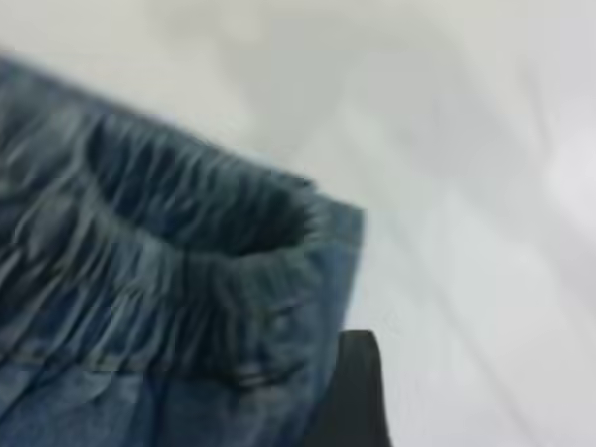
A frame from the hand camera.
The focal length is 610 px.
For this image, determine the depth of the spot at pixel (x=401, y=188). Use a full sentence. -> In this image, the depth of the spot at pixel (x=401, y=188) is roughly 24.9 centimeters.
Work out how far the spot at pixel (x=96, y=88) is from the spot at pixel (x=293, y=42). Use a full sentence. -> The actual distance between the spot at pixel (x=96, y=88) and the spot at pixel (x=293, y=42) is close to 7.4 centimeters.
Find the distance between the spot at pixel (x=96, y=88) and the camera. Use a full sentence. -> The distance from the camera to the spot at pixel (x=96, y=88) is 19.3 centimeters.
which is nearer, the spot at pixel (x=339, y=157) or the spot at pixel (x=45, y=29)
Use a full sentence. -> Between the spot at pixel (x=45, y=29) and the spot at pixel (x=339, y=157), the nearer to the camera turns out to be the spot at pixel (x=45, y=29).
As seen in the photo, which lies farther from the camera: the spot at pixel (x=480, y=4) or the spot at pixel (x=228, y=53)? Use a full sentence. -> Between the spot at pixel (x=480, y=4) and the spot at pixel (x=228, y=53), the one lying at greater depth is the spot at pixel (x=480, y=4).
